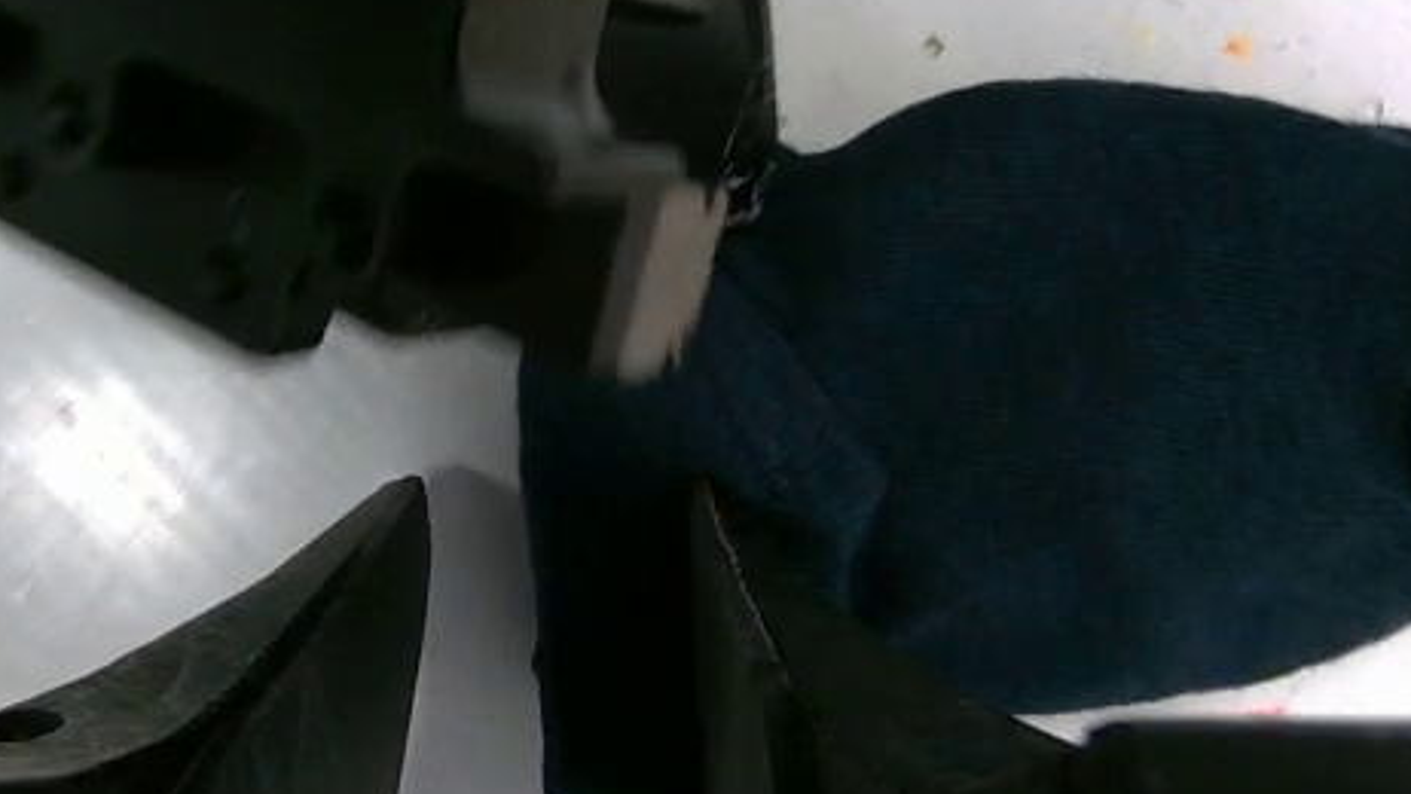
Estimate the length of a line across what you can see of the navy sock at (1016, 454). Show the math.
Actual size ≈ 8.1 cm
Edges: (915, 103), (1090, 708)
Size in pixels = √((1090 - 915)² + (708 - 103)²) = 630 px
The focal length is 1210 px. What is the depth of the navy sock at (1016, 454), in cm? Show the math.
Distance = focal length · actual size / size in pixels = 1210 · 8.1 / 630 = 15.6 cm
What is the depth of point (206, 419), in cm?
15.4
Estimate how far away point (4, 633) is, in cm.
15.2
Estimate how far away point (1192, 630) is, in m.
0.15
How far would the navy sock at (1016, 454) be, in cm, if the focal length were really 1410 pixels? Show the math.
Distance = focal length · actual size / size in pixels = 1410 · 8.1 / 630 = 18.1 cm
